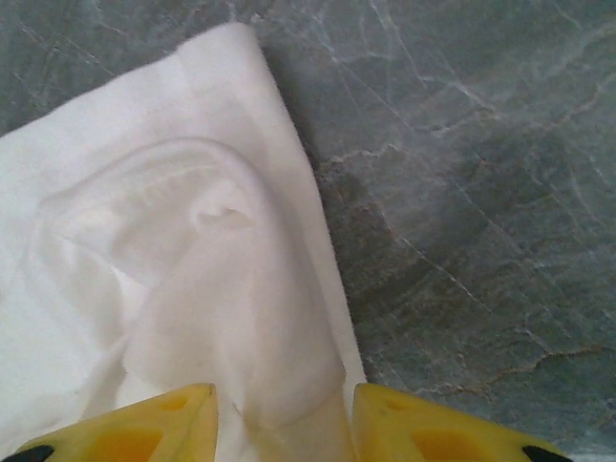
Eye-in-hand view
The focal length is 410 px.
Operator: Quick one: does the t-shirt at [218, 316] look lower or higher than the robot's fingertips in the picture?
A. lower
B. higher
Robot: B
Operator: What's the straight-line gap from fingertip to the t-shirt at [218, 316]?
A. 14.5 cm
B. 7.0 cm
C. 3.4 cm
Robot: C
